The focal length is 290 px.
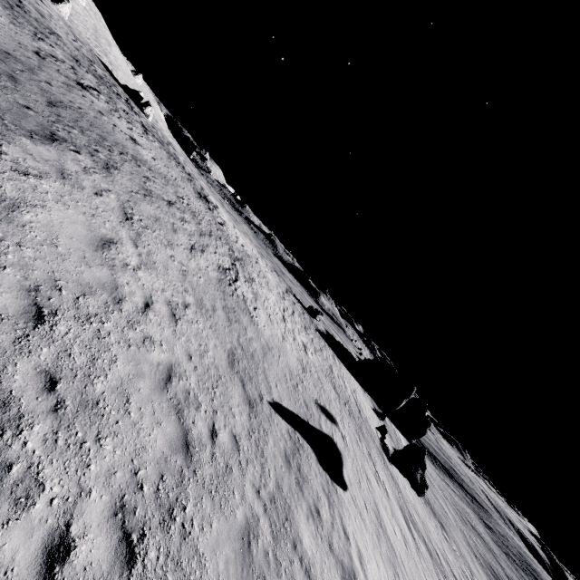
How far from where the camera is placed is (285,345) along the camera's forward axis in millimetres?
18891

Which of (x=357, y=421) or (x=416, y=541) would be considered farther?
(x=357, y=421)

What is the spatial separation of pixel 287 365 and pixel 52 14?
32.1 metres

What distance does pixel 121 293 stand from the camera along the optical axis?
764 cm

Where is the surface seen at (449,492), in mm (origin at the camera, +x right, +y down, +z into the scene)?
(32852, 41601, 59562)

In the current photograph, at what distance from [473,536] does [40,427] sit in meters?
65.2

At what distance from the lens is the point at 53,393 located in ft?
15.4

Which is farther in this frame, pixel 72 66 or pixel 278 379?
pixel 72 66

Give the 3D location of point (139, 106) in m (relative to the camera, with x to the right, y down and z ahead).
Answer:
(-22.88, -27.82, 43.97)

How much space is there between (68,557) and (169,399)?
332cm

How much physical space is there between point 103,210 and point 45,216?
2.37 metres

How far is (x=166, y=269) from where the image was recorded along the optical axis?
1070 cm

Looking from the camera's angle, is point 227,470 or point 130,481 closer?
point 130,481

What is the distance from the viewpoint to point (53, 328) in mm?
5340

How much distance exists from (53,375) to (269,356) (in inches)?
431

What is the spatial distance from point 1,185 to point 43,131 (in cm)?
378

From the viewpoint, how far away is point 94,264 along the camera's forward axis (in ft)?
24.2

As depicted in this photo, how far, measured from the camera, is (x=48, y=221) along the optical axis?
6.86 metres

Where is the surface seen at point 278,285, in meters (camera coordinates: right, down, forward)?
(-1.25, -0.55, 32.06)

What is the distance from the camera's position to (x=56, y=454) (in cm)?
424

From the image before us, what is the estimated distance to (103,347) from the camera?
6.10 meters

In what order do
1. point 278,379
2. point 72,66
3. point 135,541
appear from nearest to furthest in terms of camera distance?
1. point 135,541
2. point 278,379
3. point 72,66

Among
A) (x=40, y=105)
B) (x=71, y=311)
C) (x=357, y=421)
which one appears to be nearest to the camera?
(x=71, y=311)
